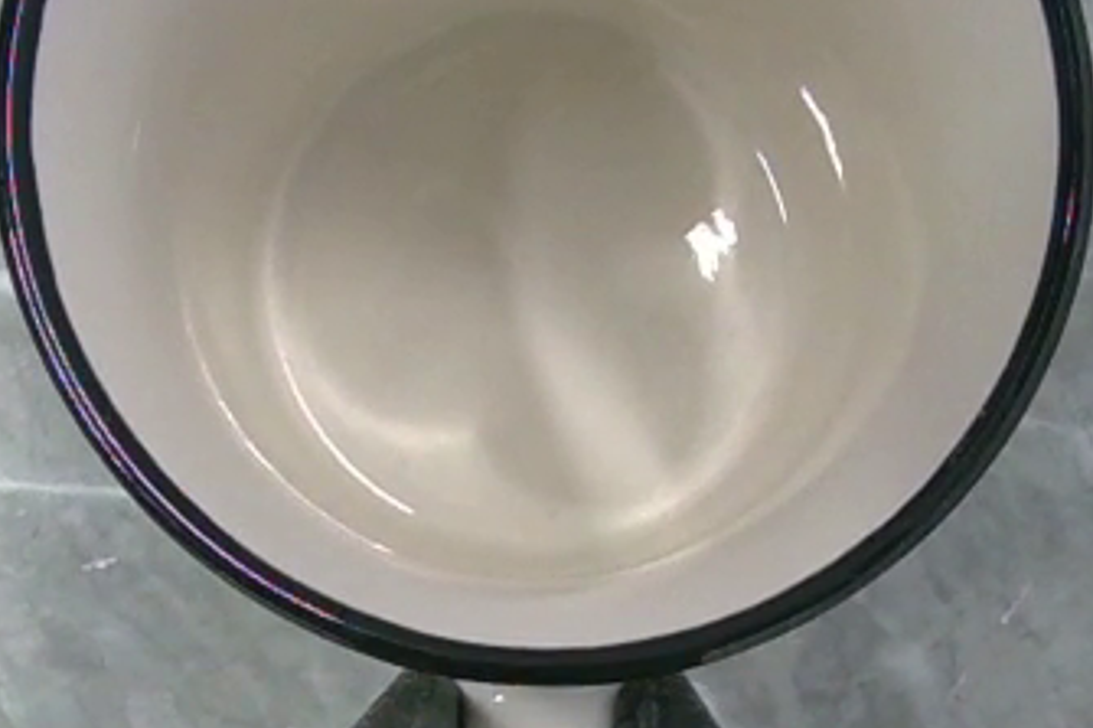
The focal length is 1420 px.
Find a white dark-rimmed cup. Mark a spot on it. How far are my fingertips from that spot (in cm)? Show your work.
Where the fingertips would meet: at (551, 684), depth ≈ 14.9 cm
White dark-rimmed cup: at (546, 57), depth ≈ 17.8 cm
Ahead = object depth − fingertip depth = 17.8 − 14.9 = 2.9 cm
Right of the fingertips ≈ -0.2 cm
Down from the fingertips ≈ -7.5 cm
Total distance = √(ahead² + right² + down²) = √(2.9² + (-0.2)² + (-7.5)²) = 8.0 cm
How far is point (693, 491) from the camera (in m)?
0.19
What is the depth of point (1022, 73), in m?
0.12
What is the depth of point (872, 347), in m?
0.15
